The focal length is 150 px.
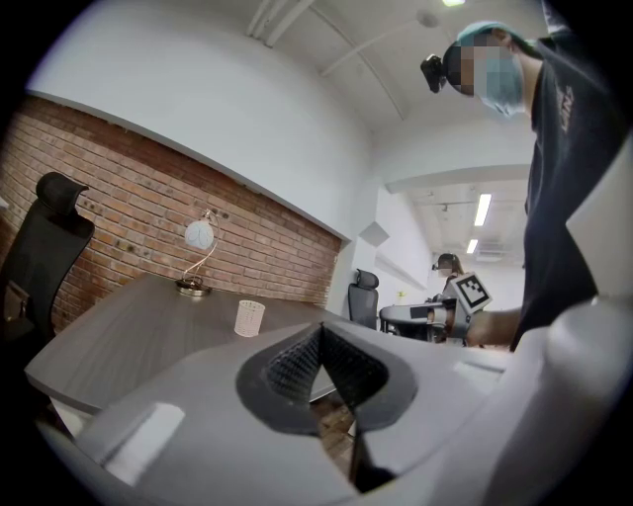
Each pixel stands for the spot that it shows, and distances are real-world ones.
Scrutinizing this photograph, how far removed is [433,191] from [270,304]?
3.343m

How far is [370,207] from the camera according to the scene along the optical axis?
137.9cm

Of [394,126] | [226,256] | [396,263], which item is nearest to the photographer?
[226,256]

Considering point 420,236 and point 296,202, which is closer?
point 296,202

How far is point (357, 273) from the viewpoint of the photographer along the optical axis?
1.397 metres

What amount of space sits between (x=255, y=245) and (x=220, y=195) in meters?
0.390

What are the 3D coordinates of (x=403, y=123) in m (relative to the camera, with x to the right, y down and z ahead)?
(1.145, -1.750, 1.482)

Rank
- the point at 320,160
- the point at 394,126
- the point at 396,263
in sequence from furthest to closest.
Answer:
the point at 396,263 → the point at 394,126 → the point at 320,160

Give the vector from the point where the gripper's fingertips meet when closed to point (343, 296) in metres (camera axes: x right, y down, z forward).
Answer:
(0.218, 0.354, 1.186)

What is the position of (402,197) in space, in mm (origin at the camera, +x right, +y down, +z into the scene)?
(1557, -1022, 2483)

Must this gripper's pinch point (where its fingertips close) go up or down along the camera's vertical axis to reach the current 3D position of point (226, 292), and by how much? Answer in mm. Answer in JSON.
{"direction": "down", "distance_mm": 193}

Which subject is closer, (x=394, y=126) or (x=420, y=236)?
(x=394, y=126)

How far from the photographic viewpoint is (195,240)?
0.531 m

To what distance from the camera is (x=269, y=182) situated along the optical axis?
0.852 m

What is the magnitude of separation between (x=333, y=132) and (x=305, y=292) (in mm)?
1522

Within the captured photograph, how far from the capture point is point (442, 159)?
1.051 metres

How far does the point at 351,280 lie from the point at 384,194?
3.175ft

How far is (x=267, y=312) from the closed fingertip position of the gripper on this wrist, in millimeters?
703

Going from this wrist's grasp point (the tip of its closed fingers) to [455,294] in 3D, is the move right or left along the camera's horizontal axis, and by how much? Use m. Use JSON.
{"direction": "right", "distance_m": 0.210}

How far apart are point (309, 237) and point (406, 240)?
7.203ft

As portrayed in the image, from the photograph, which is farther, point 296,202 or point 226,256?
point 296,202

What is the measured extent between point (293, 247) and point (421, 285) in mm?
4061

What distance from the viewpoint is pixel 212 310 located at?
493 mm

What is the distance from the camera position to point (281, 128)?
0.867 m

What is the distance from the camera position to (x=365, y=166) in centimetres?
159.3

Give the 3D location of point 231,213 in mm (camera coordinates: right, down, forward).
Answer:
(-536, -235, 834)

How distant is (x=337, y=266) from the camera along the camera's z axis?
145.8cm
